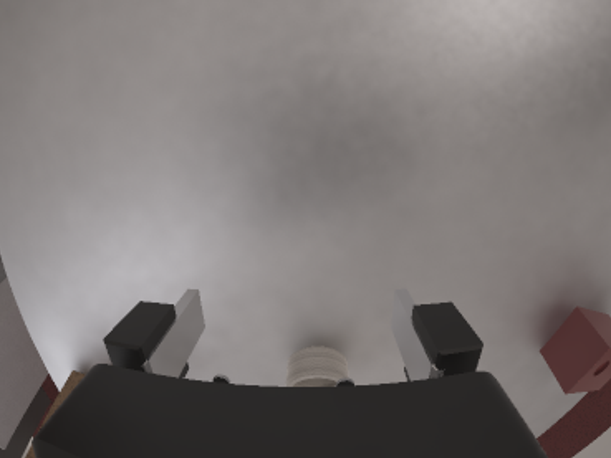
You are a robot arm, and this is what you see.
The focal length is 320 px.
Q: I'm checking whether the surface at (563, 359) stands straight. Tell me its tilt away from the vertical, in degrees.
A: 0
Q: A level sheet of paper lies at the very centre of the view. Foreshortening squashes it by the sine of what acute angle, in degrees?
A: 61
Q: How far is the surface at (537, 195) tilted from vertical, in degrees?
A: 90
